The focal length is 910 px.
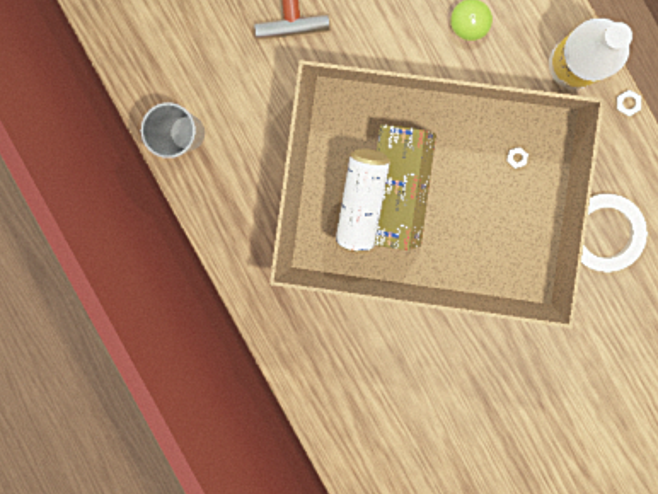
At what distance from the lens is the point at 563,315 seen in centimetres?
122.8

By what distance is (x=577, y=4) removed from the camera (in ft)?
4.265

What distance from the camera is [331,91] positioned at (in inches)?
53.01

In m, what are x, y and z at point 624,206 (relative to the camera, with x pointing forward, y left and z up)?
(1.298, -0.430, 0.058)

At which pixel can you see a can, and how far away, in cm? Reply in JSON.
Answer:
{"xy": [362, 200], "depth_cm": 119.8}

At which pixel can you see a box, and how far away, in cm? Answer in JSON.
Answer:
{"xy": [404, 186], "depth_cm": 125.2}

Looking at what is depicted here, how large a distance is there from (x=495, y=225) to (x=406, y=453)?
0.369m

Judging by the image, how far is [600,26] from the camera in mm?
1089

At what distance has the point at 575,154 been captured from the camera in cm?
128.9

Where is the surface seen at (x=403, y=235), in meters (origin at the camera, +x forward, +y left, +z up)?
(1.257, -0.104, 0.016)

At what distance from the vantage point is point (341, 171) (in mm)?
1356

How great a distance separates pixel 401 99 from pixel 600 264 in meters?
0.379

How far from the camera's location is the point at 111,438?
2150mm

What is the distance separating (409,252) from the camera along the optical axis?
4.453 feet
